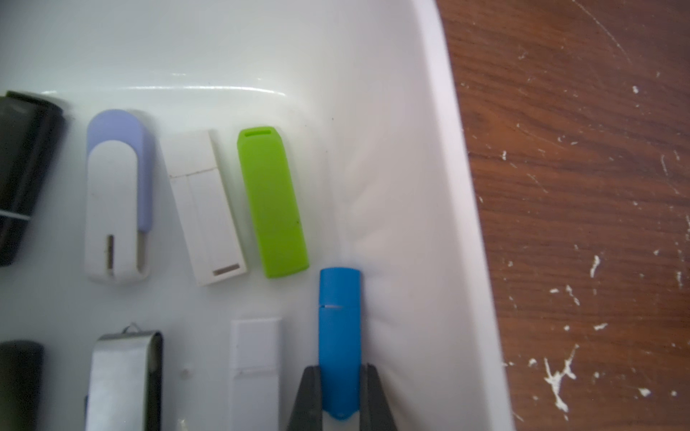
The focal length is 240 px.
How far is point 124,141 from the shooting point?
0.092 m

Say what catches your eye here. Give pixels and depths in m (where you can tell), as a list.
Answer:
- storage box (459, 186)
- blue usb flash drive (339, 328): 0.084 m

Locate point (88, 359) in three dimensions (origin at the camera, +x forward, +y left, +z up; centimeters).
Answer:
(8.2, 9.0, -4.7)

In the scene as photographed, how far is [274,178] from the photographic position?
0.099 meters

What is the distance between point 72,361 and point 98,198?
54 mm

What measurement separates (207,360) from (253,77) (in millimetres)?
110

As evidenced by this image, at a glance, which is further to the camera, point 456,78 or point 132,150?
point 456,78

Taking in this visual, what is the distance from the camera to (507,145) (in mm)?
141

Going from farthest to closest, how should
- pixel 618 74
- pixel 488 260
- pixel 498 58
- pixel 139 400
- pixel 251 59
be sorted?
pixel 618 74, pixel 498 58, pixel 488 260, pixel 251 59, pixel 139 400

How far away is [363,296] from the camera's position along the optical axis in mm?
95

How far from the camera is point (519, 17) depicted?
159 mm

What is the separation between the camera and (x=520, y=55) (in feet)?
0.506

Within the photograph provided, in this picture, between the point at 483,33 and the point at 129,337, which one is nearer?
the point at 129,337

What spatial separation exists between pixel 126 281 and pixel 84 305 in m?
0.016

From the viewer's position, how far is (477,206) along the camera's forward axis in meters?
0.129

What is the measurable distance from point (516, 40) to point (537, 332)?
16.2 centimetres

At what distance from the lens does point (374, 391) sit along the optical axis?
7.3 cm

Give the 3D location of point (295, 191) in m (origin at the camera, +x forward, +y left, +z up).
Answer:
(0.106, 0.021, 0.009)
